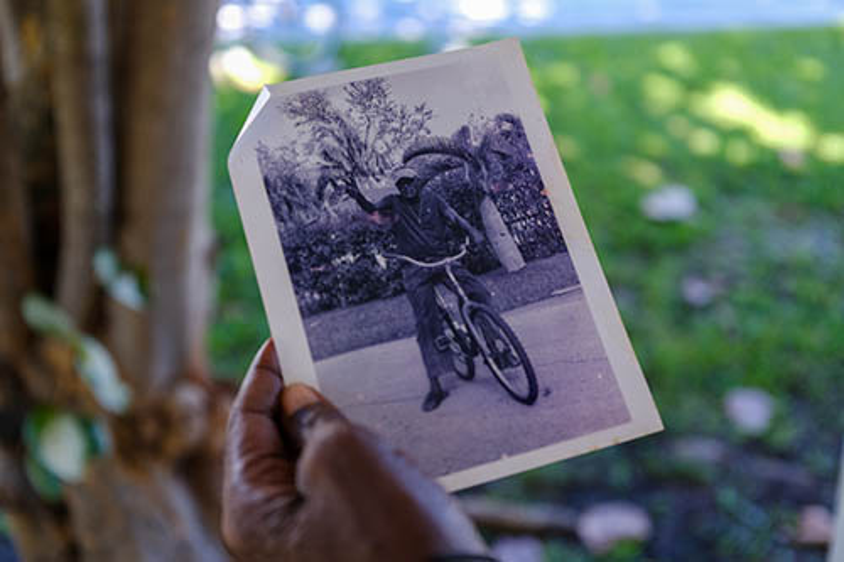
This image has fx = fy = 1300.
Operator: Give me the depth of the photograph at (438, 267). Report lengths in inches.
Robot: 15.4
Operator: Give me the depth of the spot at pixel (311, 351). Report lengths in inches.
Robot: 15.0
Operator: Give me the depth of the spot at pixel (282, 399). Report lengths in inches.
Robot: 15.2
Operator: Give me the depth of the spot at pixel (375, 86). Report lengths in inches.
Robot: 15.6
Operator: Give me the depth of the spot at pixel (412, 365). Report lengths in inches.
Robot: 15.2
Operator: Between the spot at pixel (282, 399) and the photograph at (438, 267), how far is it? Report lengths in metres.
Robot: 0.061
